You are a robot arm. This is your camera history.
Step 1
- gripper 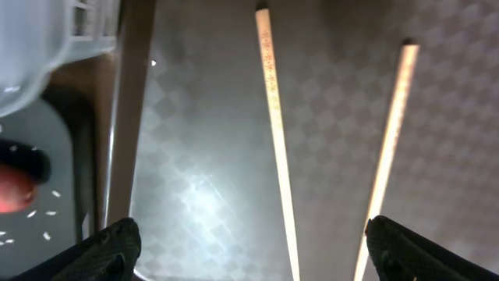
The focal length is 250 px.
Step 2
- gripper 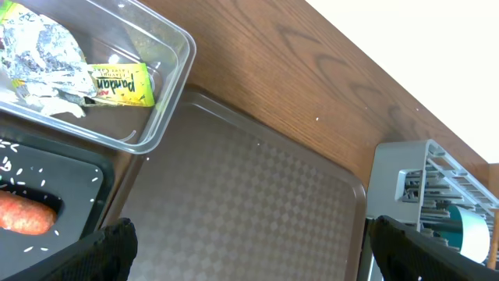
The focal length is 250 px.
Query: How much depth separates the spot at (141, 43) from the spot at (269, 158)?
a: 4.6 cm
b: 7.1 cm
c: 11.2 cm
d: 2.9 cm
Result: c
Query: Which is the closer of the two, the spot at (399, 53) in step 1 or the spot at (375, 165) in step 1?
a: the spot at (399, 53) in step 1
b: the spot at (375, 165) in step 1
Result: a
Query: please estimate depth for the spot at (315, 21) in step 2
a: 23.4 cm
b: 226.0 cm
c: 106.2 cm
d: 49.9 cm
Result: d
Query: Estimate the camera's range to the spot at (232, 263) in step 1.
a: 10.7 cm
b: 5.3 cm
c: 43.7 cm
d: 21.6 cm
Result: d
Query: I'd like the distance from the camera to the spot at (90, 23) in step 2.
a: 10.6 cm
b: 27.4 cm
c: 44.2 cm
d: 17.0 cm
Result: b
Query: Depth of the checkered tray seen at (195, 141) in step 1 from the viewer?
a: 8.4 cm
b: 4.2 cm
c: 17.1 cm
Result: c
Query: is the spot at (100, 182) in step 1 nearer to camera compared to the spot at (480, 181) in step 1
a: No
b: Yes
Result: b
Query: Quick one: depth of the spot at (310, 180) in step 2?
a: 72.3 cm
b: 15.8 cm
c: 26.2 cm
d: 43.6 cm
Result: d
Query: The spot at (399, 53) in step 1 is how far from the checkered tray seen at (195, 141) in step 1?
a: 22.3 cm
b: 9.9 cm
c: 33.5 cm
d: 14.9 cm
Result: d
